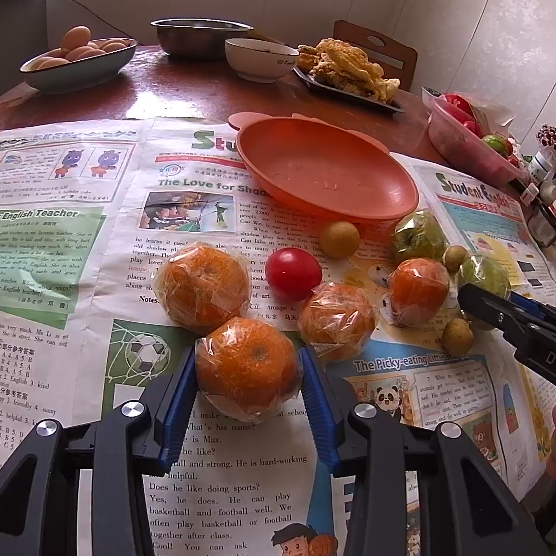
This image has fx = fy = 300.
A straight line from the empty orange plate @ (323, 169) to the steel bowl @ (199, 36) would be 35.0 cm long.
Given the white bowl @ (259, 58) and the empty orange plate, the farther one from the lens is the white bowl.
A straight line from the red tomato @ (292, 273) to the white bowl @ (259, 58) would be 35.2 cm long.
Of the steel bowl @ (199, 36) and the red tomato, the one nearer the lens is the red tomato.
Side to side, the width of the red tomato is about 3.0 cm.
